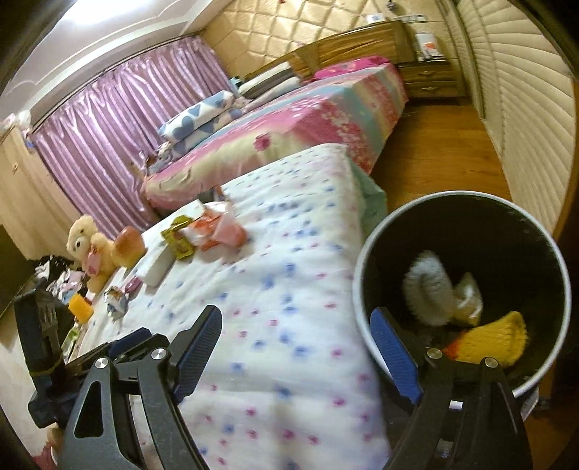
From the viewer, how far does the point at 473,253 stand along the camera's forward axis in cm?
19.9

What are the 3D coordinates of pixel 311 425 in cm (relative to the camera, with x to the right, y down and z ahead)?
(1.0, 10.5, 10.2)

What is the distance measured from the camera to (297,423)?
106 millimetres

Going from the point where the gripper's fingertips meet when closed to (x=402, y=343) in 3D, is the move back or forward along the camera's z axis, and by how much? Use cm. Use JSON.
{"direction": "back", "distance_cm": 5.1}

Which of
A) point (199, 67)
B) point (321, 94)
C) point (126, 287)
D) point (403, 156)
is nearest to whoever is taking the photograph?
point (126, 287)

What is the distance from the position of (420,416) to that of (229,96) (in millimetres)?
2067

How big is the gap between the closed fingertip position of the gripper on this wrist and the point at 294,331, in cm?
3.4

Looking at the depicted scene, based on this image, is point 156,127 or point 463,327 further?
point 156,127

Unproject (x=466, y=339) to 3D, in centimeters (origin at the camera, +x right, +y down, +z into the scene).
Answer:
(19.1, 10.0, 17.9)

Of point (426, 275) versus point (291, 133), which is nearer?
point (426, 275)

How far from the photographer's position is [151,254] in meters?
0.322

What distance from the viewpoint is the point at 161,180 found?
1397 millimetres

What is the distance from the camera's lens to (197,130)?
60.77 inches

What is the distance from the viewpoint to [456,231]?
202 millimetres

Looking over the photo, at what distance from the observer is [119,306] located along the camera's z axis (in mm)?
293

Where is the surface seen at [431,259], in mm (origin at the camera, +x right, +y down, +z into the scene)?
(149, 11, 212)

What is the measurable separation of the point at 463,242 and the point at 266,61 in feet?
10.659

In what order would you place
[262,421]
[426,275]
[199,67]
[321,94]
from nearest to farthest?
1. [262,421]
2. [426,275]
3. [321,94]
4. [199,67]

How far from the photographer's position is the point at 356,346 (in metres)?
0.132

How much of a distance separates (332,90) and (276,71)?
1154 millimetres

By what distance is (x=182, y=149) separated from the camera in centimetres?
156.5

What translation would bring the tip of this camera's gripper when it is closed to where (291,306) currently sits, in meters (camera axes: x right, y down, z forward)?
(-0.004, 0.008, 0.042)

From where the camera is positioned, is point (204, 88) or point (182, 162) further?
point (204, 88)

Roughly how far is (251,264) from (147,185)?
205.6 cm

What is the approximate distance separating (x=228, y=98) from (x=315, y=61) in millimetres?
1187

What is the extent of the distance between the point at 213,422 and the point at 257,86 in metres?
2.156

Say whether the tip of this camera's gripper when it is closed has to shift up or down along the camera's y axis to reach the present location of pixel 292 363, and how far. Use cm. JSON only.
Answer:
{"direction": "down", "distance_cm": 4.0}
